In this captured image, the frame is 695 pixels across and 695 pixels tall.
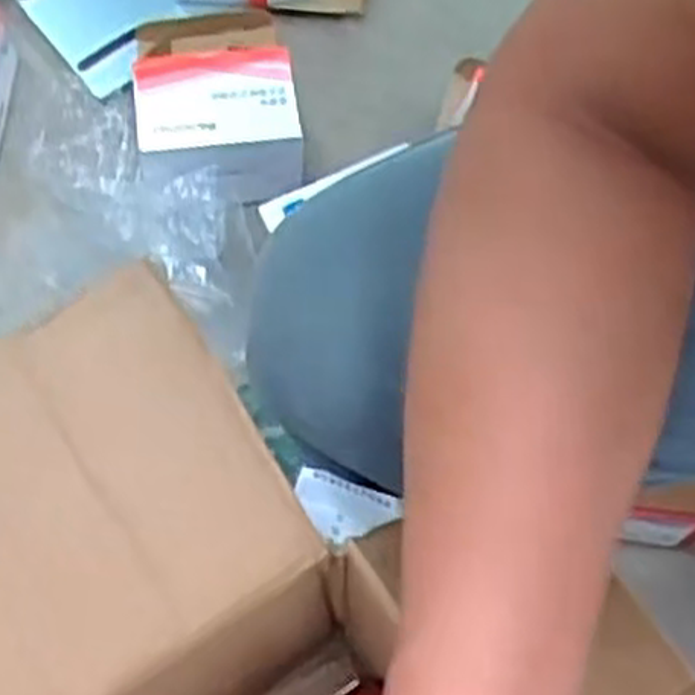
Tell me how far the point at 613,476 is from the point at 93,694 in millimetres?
213

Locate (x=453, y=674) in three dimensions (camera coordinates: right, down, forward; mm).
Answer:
(31, 95, 336)

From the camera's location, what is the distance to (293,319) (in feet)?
1.49

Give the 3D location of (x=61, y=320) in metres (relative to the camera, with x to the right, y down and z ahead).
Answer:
(-0.107, -0.010, 0.428)

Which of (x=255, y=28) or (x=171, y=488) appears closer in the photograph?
(x=171, y=488)

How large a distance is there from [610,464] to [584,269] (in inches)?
2.45

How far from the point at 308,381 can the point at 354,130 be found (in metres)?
0.44

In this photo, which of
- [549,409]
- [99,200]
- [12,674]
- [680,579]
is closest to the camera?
[549,409]

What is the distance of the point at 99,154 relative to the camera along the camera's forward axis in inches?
32.19

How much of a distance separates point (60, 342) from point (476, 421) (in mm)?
175

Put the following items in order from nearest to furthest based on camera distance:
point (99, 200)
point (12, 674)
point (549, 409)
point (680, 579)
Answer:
point (549, 409)
point (12, 674)
point (680, 579)
point (99, 200)

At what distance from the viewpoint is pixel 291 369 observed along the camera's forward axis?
453mm

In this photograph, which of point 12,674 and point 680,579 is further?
point 680,579

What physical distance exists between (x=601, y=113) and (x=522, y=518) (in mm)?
123

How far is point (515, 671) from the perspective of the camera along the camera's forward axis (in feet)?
1.12

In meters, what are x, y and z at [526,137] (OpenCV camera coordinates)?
(0.055, -0.064, 0.341)

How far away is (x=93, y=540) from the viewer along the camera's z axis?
436 millimetres

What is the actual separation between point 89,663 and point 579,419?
213 mm

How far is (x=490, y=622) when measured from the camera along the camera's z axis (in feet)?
1.11

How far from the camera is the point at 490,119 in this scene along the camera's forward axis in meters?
0.36

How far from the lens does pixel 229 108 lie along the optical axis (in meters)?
0.76

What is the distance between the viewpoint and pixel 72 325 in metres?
0.43

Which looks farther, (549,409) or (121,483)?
(121,483)
